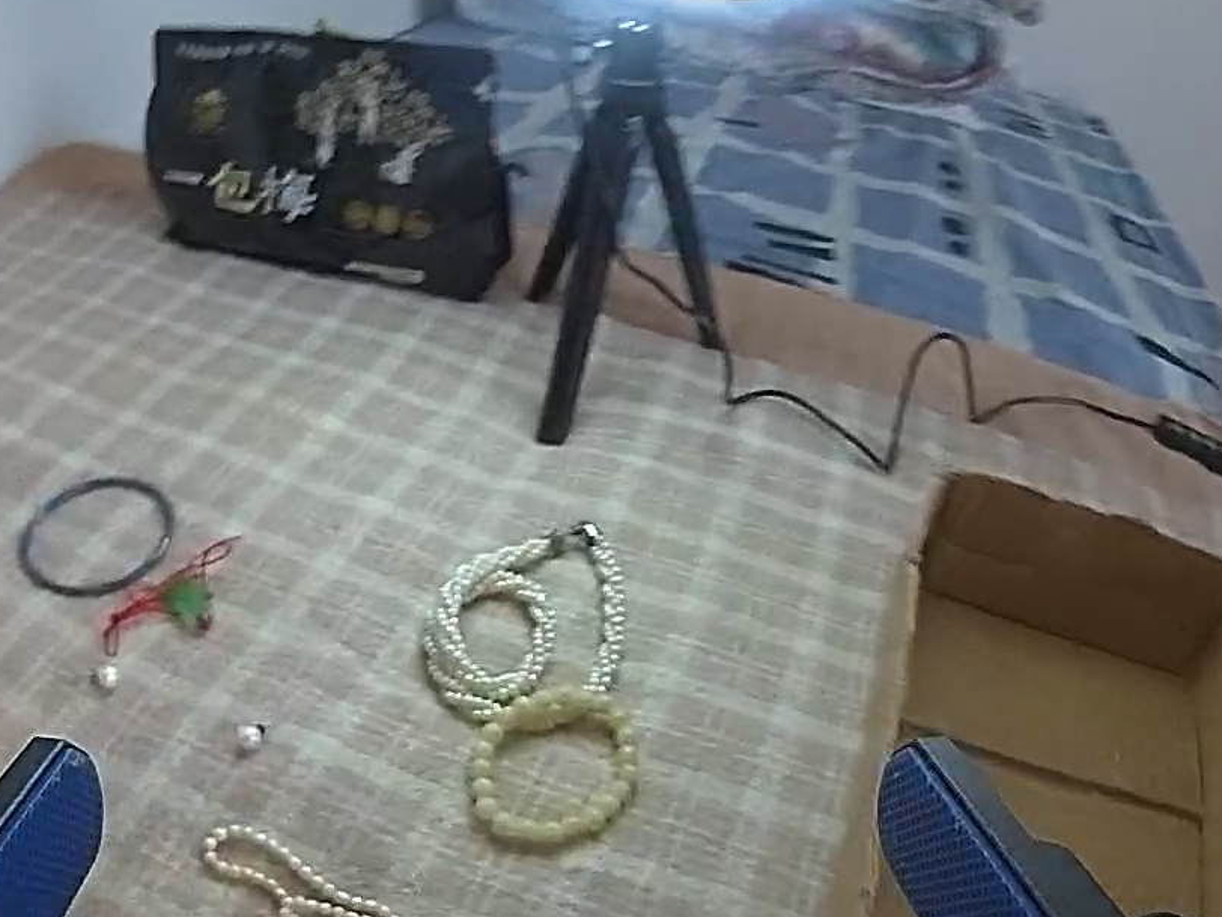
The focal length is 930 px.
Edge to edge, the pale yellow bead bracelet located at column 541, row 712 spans 5.8 centimetres.
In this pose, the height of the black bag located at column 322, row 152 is 13.1 centimetres.
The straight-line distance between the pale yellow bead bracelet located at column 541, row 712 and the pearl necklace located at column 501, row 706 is 1.6 centimetres.
